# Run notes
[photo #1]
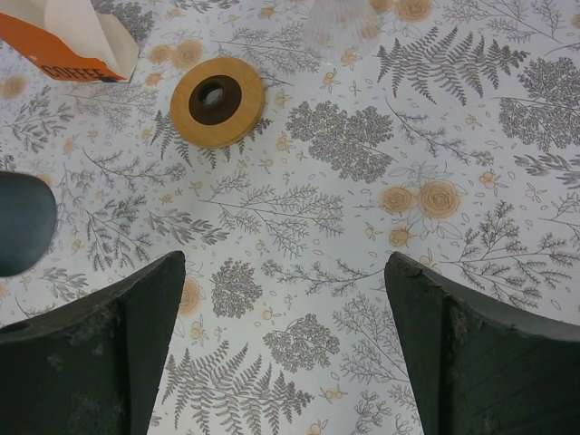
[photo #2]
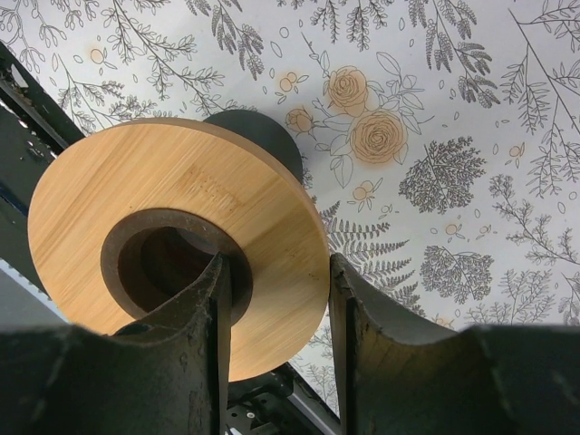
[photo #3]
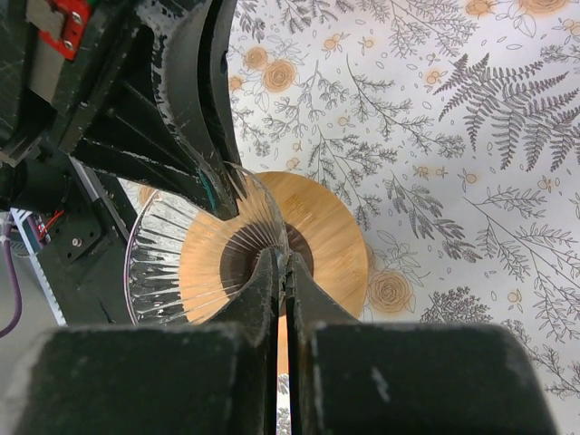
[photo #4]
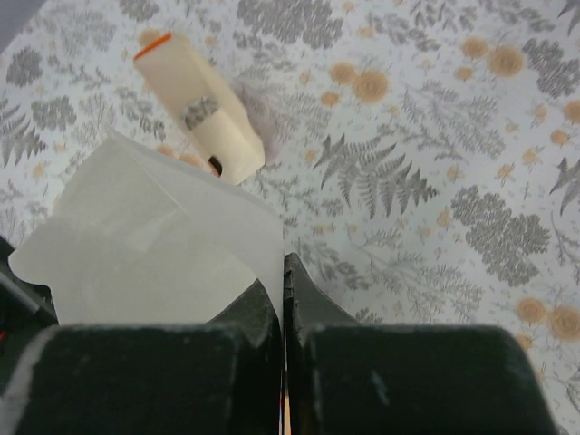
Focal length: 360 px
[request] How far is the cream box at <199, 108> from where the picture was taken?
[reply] 19.0 inches.
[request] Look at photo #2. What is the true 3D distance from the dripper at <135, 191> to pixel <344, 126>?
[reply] 6.7 inches.
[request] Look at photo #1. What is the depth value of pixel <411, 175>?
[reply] 14.6 inches.
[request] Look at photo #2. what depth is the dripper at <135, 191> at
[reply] 4.9 inches.
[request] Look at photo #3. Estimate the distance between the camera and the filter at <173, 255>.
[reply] 8.5 inches.
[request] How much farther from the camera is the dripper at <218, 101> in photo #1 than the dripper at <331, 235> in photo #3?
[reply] 8.8 inches.
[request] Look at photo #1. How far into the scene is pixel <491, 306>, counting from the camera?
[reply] 3.5 inches.
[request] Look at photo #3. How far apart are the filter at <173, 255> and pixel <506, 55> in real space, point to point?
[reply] 13.5 inches.
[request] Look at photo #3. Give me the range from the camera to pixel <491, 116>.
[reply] 12.7 inches.
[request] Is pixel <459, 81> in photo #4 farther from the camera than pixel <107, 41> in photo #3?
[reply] Yes.
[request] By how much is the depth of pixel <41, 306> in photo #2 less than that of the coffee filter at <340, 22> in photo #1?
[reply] 3.9 inches.
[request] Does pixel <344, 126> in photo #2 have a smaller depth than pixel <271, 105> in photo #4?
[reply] Yes.
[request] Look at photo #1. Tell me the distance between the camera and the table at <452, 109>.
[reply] 14.9 inches.
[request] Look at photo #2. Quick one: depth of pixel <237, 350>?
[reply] 6.1 inches.
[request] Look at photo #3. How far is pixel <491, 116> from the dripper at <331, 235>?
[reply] 8.9 inches.
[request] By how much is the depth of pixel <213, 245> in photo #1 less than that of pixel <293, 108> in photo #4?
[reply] 2.9 inches.
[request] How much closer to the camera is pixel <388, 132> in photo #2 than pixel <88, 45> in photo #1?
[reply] 7.3 inches.
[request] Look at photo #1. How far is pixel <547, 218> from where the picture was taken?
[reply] 13.1 inches.
